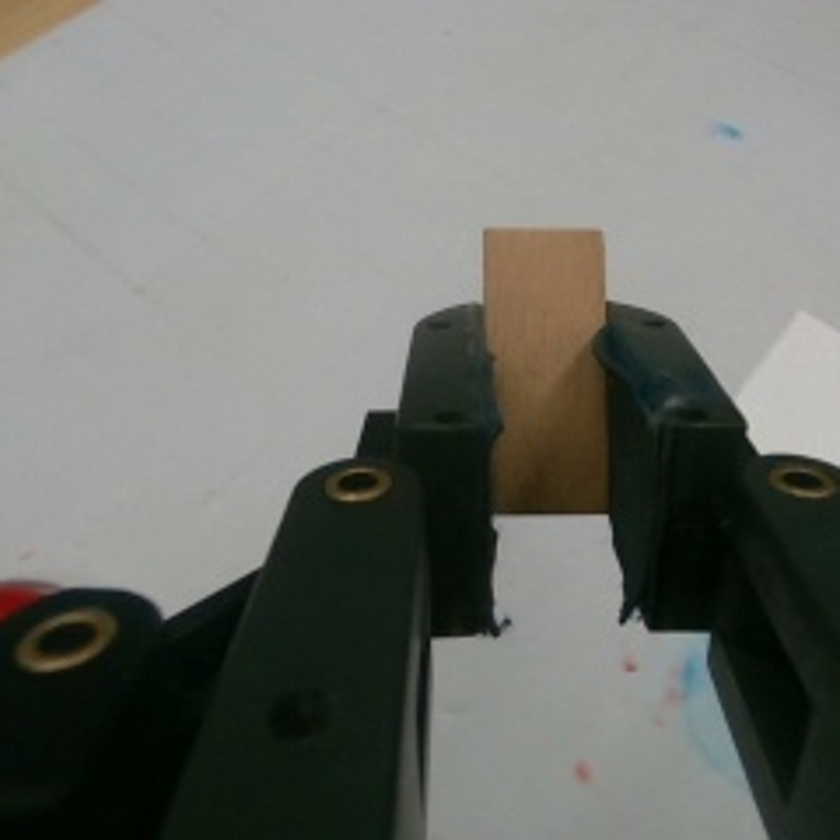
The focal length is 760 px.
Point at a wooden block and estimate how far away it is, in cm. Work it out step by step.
Position in the image: (544, 264)
Edge pixels: (543, 231), (548, 511)
Span in the image = sqrt((548 - 543)^2 + (511 - 231)^2) = 280 px
Actual span ≈ 3.8 cm
Depth = focal length * actual span / span in the image = 760 * 3.8 / 280 = 10.3 cm
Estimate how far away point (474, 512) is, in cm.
8.4
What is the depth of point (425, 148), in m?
0.292
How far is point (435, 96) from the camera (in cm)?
30.5
